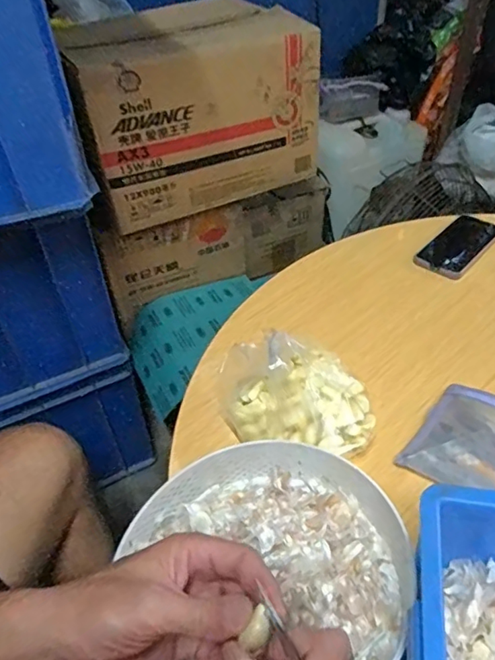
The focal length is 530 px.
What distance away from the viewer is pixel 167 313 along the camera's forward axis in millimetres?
986

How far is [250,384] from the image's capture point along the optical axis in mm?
594

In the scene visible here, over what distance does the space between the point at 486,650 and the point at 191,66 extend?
2.621 feet

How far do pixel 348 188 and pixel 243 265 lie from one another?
19.06 inches

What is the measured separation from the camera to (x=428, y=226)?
88.5cm

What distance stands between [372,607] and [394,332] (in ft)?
1.213

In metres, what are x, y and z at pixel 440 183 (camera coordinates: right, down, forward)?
(0.473, -0.356, 1.241)

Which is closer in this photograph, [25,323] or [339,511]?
[339,511]

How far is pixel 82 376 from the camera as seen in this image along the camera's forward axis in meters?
0.923

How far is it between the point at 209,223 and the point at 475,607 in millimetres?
762

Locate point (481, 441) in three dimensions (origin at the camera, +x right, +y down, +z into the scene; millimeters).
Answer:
(238, 114, 507)

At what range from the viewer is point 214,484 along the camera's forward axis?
52.9 cm

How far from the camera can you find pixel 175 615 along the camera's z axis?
0.965 ft

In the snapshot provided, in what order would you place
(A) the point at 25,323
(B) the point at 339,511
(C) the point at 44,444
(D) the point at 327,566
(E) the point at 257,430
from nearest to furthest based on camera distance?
(D) the point at 327,566, (B) the point at 339,511, (E) the point at 257,430, (C) the point at 44,444, (A) the point at 25,323

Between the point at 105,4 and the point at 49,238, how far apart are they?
527 millimetres

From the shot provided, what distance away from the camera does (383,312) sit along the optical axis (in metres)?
0.733

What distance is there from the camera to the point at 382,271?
2.642ft

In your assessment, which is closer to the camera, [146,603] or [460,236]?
[146,603]

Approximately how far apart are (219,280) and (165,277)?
116 millimetres

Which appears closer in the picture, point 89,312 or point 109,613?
point 109,613

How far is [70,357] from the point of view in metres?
0.899

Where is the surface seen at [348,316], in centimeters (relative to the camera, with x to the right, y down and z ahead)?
(14.4, -1.8, 72.5)

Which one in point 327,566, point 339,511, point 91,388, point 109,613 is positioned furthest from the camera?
point 91,388
